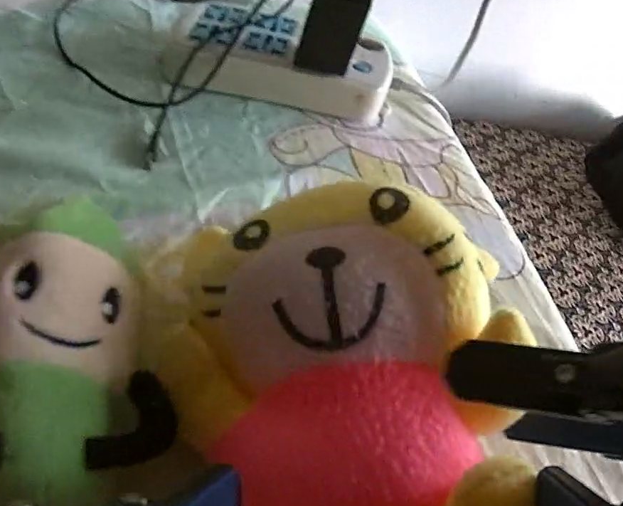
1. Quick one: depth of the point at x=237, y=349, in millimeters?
174mm
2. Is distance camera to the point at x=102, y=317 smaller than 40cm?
yes
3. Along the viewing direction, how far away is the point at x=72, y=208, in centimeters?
18.4cm
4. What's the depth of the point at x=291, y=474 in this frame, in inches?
5.6in
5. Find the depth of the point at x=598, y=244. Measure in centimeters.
58.4cm
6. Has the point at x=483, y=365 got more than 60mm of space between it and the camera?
yes
